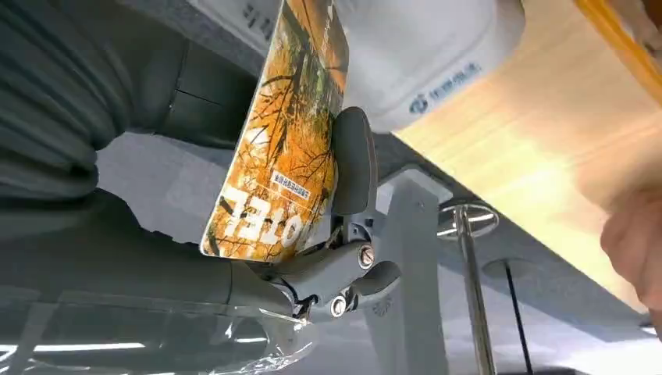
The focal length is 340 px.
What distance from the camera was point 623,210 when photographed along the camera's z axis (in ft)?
0.834

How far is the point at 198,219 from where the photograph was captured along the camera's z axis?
1.718 m

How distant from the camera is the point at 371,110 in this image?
17.1 cm

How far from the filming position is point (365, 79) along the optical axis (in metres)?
0.157
